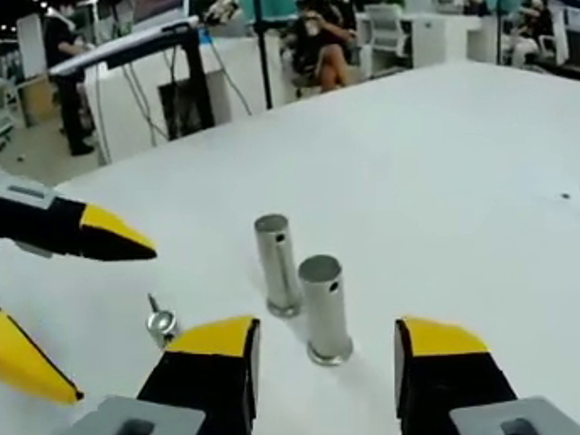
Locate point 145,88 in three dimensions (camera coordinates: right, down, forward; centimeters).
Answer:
(-83.4, -70.6, 182.1)

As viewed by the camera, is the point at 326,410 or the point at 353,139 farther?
the point at 353,139

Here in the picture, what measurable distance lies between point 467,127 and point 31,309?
21.52 inches

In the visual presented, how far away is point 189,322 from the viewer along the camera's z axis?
0.224 meters

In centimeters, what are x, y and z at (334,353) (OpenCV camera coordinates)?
(2.3, 7.4, 18.3)

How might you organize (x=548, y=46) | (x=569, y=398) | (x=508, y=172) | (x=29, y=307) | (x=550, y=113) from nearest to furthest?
(x=569, y=398)
(x=29, y=307)
(x=508, y=172)
(x=550, y=113)
(x=548, y=46)

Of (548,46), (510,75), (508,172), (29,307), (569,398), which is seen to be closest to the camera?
(569,398)

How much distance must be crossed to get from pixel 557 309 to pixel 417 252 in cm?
11.3

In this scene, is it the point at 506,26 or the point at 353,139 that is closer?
the point at 353,139

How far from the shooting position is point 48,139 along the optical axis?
351.5 centimetres

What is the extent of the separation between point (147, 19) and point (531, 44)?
423.2 centimetres

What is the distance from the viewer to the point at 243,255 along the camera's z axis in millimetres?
280

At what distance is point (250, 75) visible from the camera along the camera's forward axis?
194.1 cm

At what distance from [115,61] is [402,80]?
60.8 centimetres

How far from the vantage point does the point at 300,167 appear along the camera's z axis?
1.313 ft

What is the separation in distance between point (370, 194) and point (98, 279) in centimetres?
25.6

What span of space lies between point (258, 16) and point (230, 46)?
1.234 feet

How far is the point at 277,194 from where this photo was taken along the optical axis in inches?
13.96

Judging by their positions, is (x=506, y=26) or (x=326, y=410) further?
(x=506, y=26)

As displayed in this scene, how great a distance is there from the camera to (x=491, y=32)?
119.63 inches

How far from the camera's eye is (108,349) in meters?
0.204

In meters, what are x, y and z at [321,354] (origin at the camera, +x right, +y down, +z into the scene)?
(0.016, 0.075, 0.184)

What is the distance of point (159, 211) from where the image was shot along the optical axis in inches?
13.87
